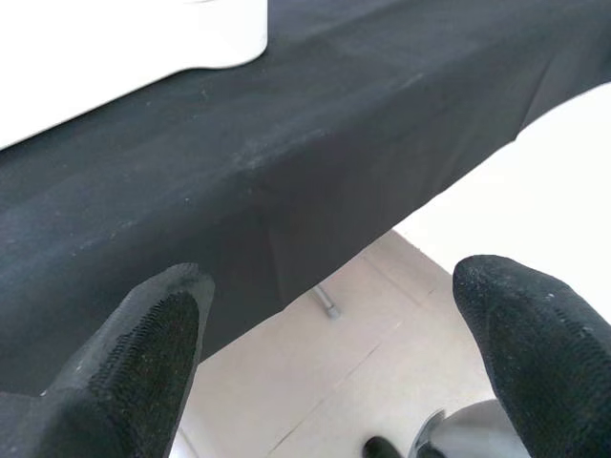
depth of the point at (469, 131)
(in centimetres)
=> 29.8 centimetres
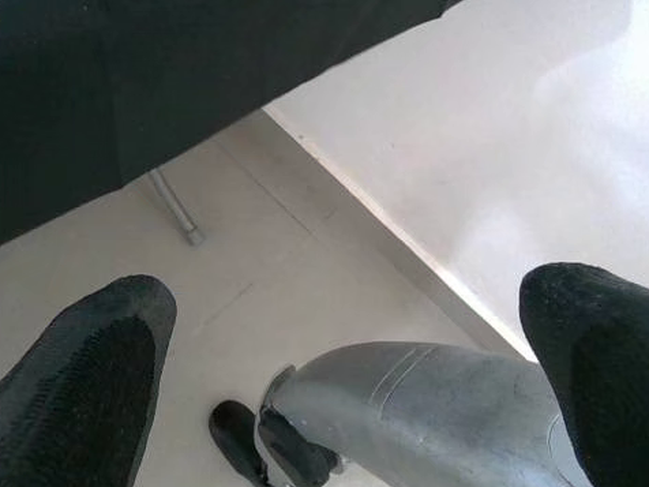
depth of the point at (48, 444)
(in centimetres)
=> 6.2 centimetres
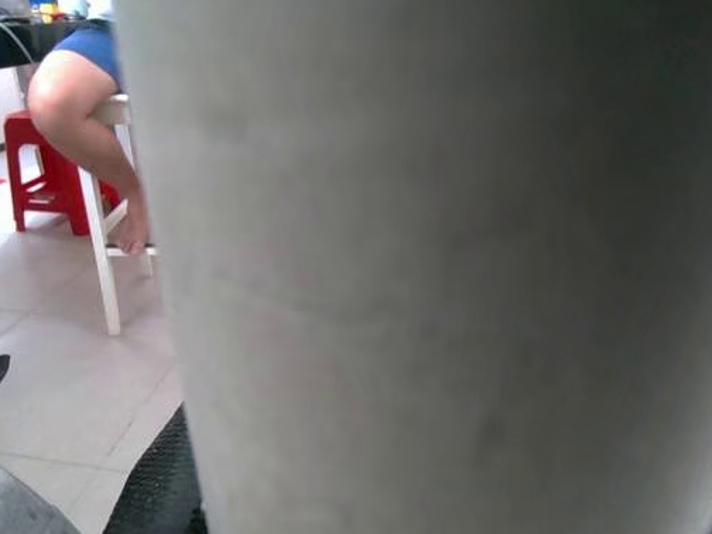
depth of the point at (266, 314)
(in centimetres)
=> 5.4 centimetres
